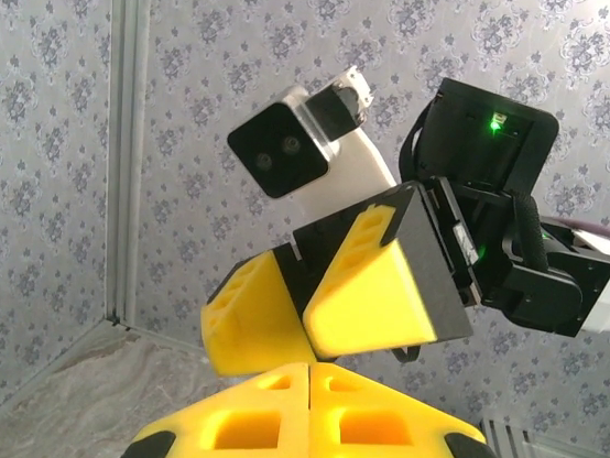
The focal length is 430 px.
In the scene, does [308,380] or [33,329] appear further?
[33,329]

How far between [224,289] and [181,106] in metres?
0.59

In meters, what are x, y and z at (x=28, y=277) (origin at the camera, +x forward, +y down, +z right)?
(0.626, 0.072, -0.406)

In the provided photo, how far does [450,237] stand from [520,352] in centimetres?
65.1

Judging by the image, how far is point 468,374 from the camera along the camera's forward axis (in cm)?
76.3

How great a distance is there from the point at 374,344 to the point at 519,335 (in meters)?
0.68

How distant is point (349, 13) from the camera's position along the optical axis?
0.60m

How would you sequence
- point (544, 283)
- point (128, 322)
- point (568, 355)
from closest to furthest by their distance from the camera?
point (544, 283)
point (568, 355)
point (128, 322)

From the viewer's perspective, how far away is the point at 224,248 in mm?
787

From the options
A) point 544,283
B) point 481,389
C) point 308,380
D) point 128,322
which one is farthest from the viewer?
point 128,322

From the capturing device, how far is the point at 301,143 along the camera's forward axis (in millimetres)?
199

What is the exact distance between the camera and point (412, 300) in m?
0.14

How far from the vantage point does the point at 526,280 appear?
0.25 m

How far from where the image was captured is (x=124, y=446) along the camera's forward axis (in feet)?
1.96

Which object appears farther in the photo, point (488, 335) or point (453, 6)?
point (488, 335)

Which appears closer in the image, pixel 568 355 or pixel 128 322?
pixel 568 355

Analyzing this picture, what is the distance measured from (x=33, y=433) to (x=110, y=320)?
289mm

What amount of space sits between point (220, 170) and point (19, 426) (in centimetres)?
47.5

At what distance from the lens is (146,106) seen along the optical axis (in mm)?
722

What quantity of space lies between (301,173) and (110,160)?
24.80 inches

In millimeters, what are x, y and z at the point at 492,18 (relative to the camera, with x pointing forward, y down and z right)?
(568, -280, 249)

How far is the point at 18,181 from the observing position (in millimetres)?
561

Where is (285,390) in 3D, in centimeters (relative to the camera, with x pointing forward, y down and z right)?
(7.8, 2.9, -0.3)
